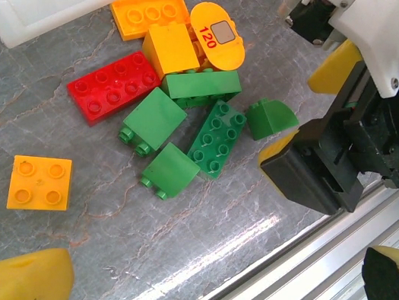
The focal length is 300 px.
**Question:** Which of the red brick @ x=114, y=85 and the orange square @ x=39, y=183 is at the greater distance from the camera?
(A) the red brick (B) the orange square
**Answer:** (A) the red brick

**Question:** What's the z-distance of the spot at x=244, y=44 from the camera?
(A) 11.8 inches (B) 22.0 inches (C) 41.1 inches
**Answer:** (A) 11.8 inches

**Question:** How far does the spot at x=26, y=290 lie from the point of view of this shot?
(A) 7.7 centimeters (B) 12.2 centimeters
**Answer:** (A) 7.7 centimeters

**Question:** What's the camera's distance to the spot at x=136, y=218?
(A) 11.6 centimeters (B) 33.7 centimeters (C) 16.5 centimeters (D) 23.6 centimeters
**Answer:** (D) 23.6 centimeters

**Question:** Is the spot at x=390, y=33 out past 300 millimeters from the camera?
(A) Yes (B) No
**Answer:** (B) No

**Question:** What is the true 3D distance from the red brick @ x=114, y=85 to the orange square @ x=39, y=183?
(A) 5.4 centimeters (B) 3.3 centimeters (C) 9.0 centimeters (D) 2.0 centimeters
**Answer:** (C) 9.0 centimeters

